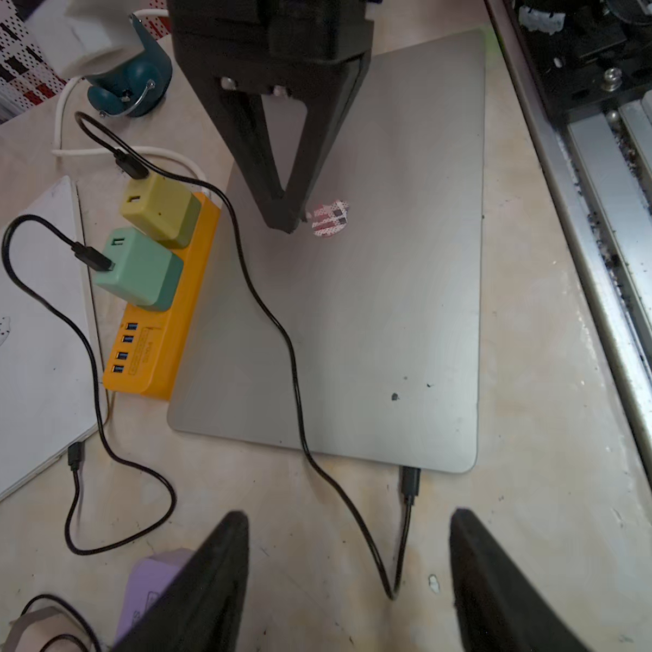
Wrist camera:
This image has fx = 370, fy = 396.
Right or left: which way to slide the gripper toward the orange power strip?
From what I can see, left.
how much to move the arm left or right and up or down so it lines up with the green adapter at pixel [138, 271]
Give it in m.
That's 0.139 m left and 0.005 m up.
Tell me whether the grey laptop is left or right of the end effector.
Right, that's it.
What lateral correction lines the TCP up with the yellow-green adapter at pixel [158, 211], in m?
Maybe 0.132 m left.
To point my fingers straight at the yellow-green adapter at pixel [158, 211], up or down in my image?
Up, in its own frame.
